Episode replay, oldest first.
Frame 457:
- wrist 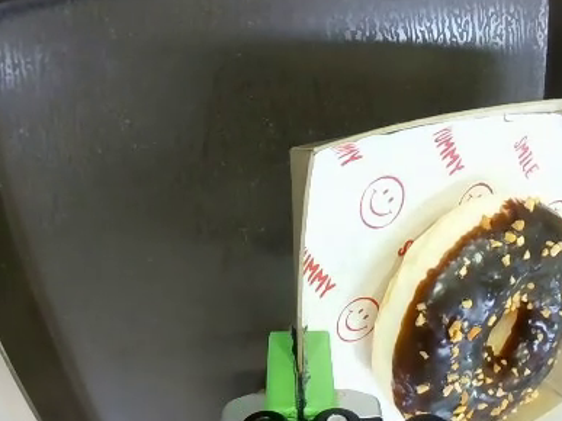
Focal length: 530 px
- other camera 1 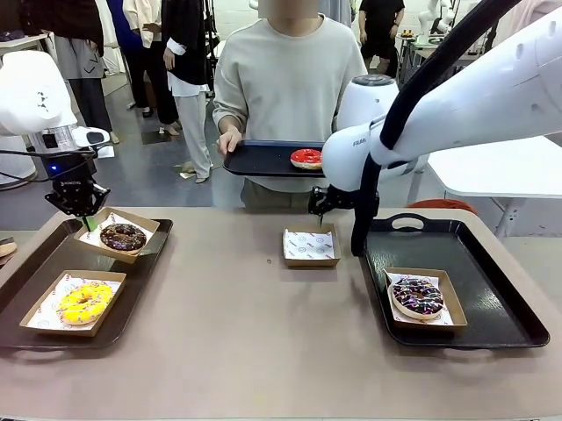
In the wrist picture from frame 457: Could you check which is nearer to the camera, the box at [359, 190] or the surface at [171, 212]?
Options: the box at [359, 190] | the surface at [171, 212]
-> the box at [359, 190]
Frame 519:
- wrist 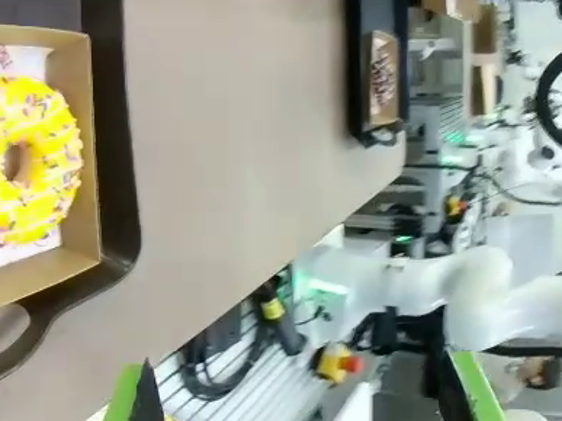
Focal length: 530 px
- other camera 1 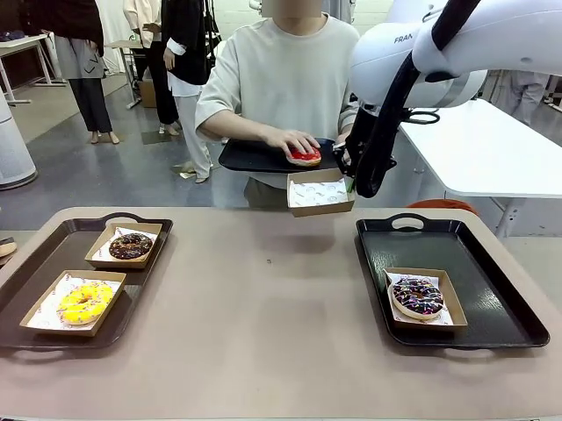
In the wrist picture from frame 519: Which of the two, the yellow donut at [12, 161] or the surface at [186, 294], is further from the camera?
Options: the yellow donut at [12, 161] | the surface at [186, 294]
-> the surface at [186, 294]
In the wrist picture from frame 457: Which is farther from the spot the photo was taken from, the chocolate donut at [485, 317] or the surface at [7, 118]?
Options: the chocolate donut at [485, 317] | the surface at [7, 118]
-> the surface at [7, 118]
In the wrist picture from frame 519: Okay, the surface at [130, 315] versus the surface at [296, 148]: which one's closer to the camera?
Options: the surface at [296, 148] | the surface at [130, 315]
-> the surface at [130, 315]
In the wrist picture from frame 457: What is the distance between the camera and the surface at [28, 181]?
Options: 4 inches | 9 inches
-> 9 inches
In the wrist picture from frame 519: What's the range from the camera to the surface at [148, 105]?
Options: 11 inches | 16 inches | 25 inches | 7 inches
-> 16 inches
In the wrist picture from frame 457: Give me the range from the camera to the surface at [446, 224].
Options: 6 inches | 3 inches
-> 6 inches
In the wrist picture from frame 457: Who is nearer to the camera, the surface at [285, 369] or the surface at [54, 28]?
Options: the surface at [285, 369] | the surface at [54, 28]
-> the surface at [285, 369]
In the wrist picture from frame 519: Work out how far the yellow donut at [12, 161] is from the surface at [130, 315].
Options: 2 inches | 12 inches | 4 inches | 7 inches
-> 7 inches
